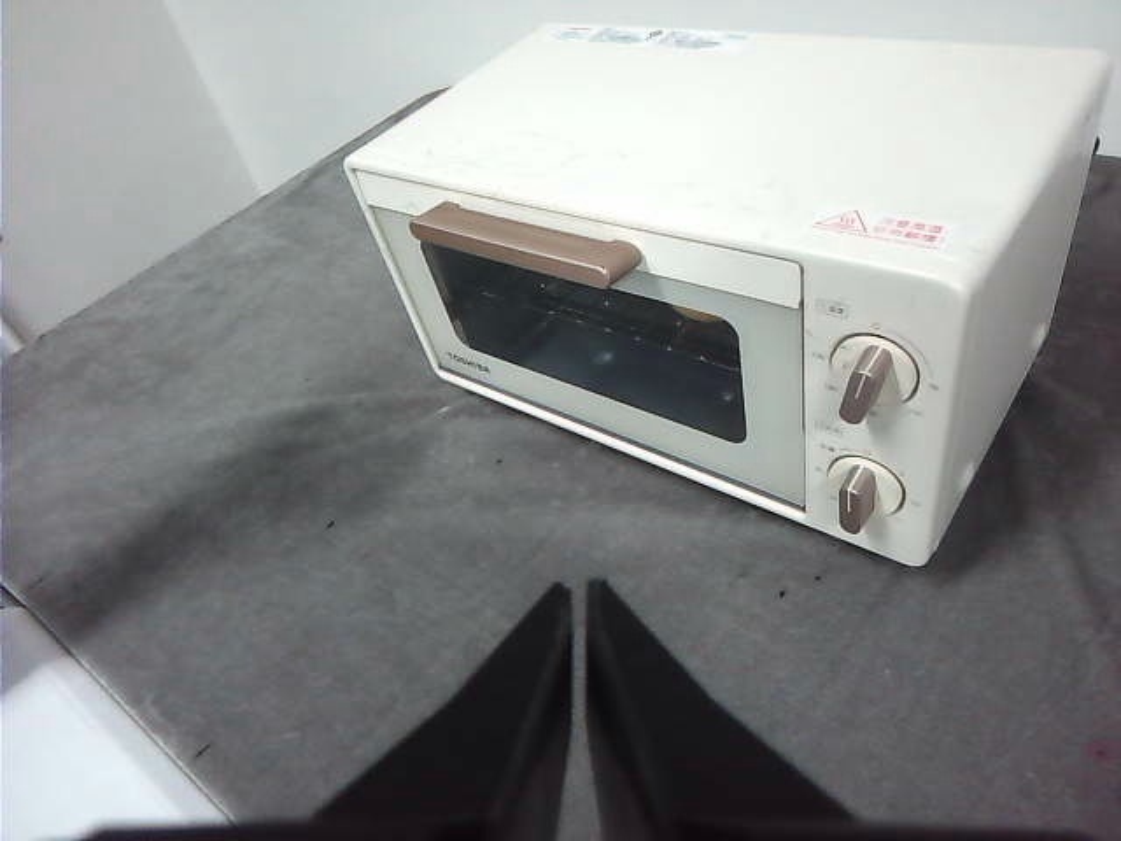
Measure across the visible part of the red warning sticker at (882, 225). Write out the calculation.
True span: about 4.9 cm
Endpoints: (824, 215), (946, 237)
Apparent span = sqrt((946 - 824)^2 + (237 - 215)^2) = 124 px
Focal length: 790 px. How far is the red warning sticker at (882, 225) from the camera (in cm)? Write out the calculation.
Distance from the camera = focal length * true span / apparent span = 790 * 4.9 / 124 = 31.2 cm
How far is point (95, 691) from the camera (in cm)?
48.2
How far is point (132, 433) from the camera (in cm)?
66.3
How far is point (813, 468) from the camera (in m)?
0.402
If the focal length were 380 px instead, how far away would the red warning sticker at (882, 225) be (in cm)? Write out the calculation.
Distance from the camera = focal length * true span / apparent span = 380 * 4.9 / 124 = 15.0 cm
